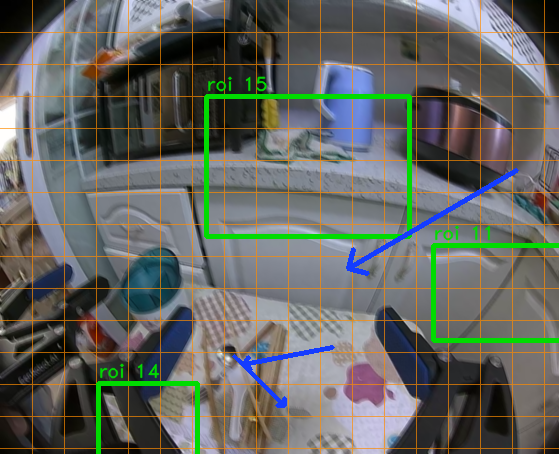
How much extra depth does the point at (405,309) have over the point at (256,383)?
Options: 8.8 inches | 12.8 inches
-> 8.8 inches
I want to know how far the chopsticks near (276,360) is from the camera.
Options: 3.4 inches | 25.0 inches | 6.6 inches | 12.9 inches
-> 12.9 inches
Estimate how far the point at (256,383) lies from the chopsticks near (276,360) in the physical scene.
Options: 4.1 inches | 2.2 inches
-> 2.2 inches
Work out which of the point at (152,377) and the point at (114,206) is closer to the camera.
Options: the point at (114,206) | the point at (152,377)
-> the point at (152,377)
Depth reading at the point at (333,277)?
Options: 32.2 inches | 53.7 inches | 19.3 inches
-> 19.3 inches
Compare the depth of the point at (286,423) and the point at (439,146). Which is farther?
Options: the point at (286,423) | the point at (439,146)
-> the point at (439,146)
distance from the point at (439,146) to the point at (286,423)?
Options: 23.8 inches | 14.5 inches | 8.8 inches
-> 23.8 inches
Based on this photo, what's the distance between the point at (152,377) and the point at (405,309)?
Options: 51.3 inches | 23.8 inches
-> 23.8 inches
